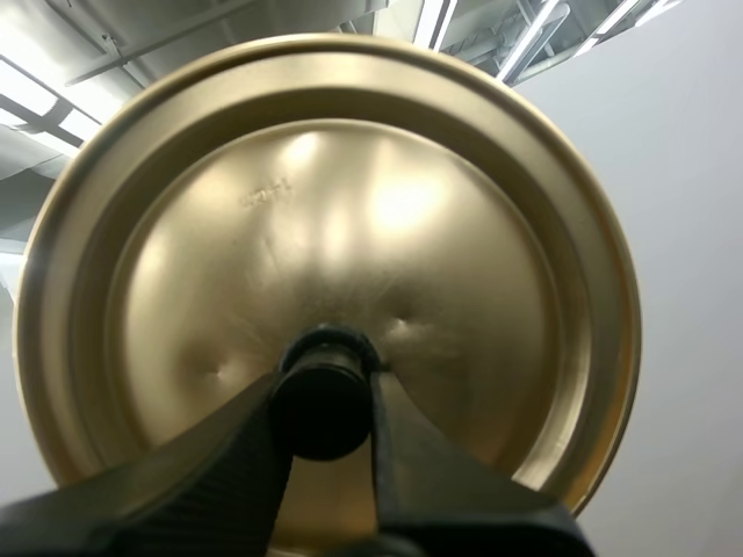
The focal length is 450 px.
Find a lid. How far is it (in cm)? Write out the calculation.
Position in the image: (300, 182)
Opposite edges: (30, 250), (634, 281)
Size in the image = sqrt((634 - 30)**2 + (281 - 250)**2) = 605 px
True size ~ 19.1 cm
Depth = focal length * true size / size in the image = 450 * 19.1 / 605 = 14.2 cm
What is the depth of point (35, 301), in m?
0.14
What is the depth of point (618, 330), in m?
0.15
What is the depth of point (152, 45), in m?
2.01
